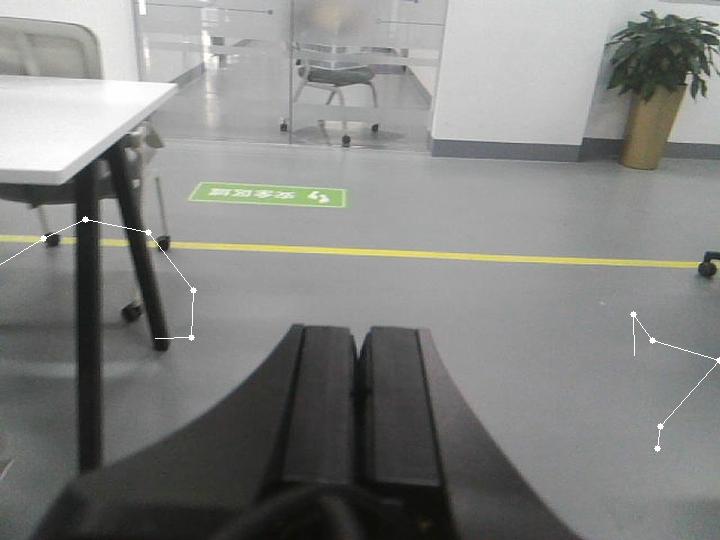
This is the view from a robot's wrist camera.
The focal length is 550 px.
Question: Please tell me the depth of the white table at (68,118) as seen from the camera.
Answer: About 1.02 m.

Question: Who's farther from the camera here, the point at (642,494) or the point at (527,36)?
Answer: The point at (527,36) is further away.

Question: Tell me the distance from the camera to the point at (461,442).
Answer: Its depth is about 0.09 m.

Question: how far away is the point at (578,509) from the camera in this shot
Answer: Roughly 1.19 m from the viewpoint.

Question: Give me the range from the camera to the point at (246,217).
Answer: It's 2.59 m away.

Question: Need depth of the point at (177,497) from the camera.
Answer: Roughly 0.07 m.

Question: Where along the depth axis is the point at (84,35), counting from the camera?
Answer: Its depth is about 1.40 m.

